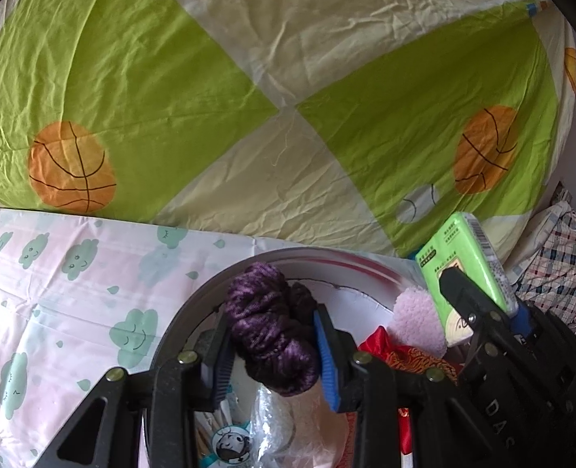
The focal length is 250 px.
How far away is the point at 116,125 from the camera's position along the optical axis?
18.4 cm

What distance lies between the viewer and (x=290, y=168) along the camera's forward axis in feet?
0.900

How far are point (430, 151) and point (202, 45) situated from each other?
281mm

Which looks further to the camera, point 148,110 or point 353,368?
point 148,110

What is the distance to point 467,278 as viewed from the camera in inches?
4.18

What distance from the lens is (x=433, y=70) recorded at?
7.63 inches

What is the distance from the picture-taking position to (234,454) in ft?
0.301

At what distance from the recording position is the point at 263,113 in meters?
0.215

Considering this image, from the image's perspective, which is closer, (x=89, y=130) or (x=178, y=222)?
(x=89, y=130)

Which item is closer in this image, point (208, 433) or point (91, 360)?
point (208, 433)

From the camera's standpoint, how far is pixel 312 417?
119 mm

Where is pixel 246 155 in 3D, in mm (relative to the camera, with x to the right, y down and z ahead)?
(-43, -84, 252)

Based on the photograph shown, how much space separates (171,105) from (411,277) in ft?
1.240

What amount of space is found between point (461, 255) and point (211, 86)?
228mm

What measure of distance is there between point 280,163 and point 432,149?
197 mm

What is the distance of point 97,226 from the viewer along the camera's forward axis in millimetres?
258

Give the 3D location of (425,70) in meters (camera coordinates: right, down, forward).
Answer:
(0.150, -0.179, 0.194)

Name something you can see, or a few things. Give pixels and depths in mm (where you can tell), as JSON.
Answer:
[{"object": "printed packet", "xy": [234, 454], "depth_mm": 92}, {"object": "purple yarn skein", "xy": [272, 328], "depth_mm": 90}, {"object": "basketball-print quilt", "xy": [242, 114], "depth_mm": 211}, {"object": "round basin", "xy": [347, 262], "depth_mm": 243}, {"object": "clear plastic bag", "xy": [278, 421]}, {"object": "cloud-print bed sheet", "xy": [60, 296]}]
